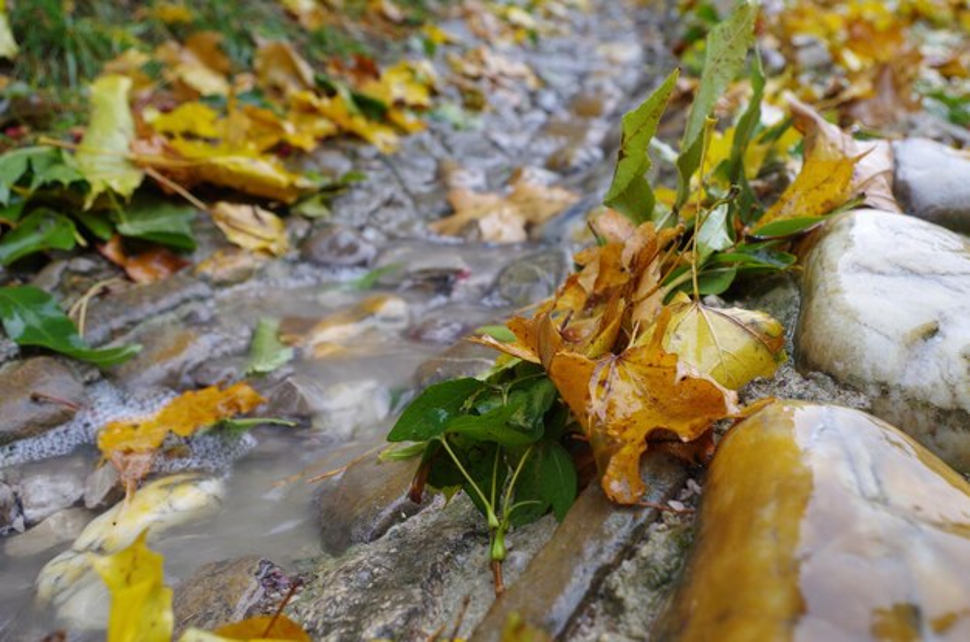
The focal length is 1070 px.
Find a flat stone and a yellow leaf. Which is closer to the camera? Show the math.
Flat stone: at (225, 593), depth ≈ 63.4 cm
Yellow leaf: at (178, 417), depth ≈ 83.8 cm
Depths: 63.4 < 83.8
Answer: flat stone
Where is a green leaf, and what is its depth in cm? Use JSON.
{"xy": [637, 155], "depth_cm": 70.5}
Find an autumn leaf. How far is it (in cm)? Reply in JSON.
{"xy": [636, 407], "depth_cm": 58.8}
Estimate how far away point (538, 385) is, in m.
0.643
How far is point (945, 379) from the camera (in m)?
0.602
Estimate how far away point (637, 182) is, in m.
0.737
